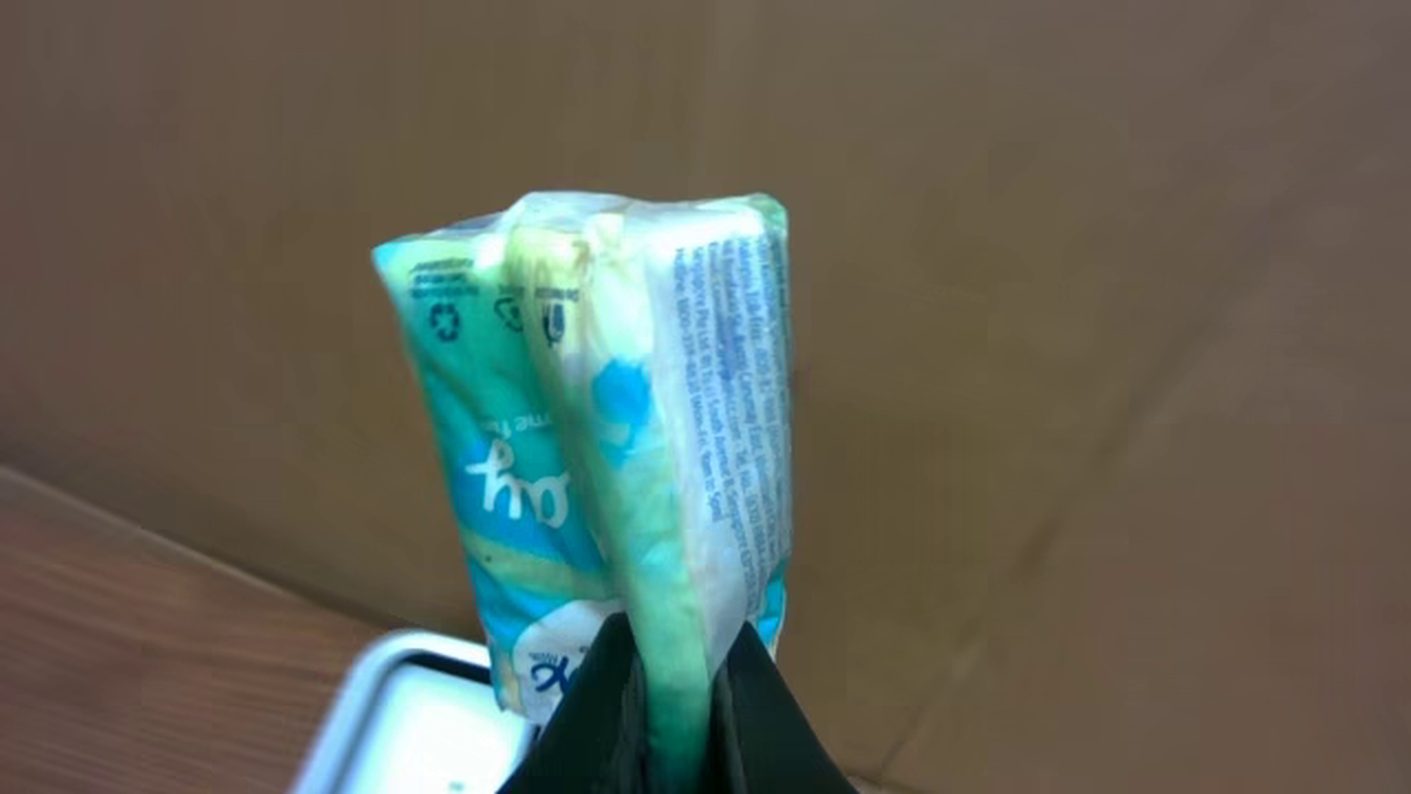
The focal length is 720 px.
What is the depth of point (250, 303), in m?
0.283
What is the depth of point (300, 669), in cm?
36.5
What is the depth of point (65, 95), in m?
0.244
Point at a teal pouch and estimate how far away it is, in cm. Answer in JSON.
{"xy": [589, 305], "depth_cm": 7.0}
